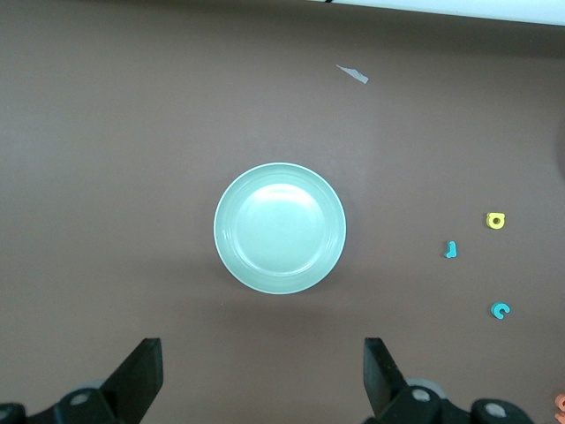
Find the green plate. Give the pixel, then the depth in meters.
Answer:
(280,227), 0.530 meters

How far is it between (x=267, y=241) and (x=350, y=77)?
28.6cm

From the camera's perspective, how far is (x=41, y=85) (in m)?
0.534

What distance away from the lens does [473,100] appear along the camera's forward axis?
20.91 inches

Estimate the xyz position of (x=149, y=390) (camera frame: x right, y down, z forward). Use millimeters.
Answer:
(-54, 70, 136)

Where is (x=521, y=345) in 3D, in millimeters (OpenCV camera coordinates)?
(375, 206, 538)

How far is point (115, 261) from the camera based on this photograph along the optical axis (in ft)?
1.768

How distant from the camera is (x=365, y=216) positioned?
21.10 inches

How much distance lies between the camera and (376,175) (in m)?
0.535

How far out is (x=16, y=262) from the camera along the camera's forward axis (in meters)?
0.540

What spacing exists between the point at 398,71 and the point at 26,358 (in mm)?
743

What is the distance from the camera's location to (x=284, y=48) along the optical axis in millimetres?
531

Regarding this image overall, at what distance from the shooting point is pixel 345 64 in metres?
0.531

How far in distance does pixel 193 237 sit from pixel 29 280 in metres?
0.273

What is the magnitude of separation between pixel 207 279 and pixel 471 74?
20.66 inches
